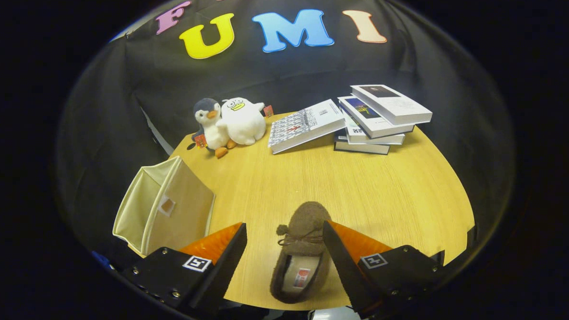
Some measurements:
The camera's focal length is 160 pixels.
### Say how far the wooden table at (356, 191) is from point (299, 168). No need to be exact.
0.17 meters

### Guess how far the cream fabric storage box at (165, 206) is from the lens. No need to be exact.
0.23 meters

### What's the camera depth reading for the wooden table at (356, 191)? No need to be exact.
0.34 meters

